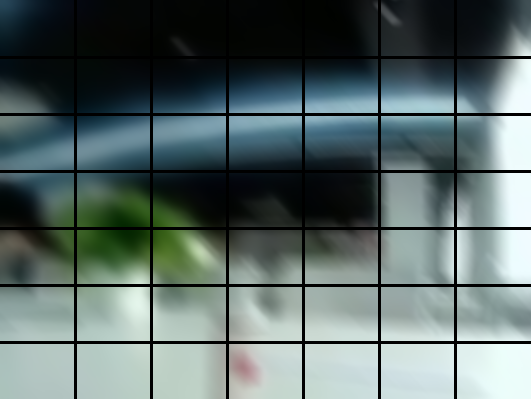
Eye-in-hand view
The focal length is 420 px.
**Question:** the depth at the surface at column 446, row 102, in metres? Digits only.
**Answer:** 3.82

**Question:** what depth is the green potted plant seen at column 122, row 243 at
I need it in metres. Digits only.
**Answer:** 0.89

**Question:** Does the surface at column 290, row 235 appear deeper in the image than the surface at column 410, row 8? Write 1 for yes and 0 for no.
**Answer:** 1

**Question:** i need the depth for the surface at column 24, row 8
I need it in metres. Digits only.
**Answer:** 2.40

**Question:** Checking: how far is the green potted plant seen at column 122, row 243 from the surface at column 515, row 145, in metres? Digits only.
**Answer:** 3.52

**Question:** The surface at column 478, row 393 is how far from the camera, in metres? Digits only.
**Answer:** 0.40

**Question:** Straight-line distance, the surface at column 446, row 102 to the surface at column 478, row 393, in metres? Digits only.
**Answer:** 3.95

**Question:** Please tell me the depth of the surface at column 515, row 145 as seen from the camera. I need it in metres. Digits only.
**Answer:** 3.25

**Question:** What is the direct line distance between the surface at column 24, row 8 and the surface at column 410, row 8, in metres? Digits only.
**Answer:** 2.63

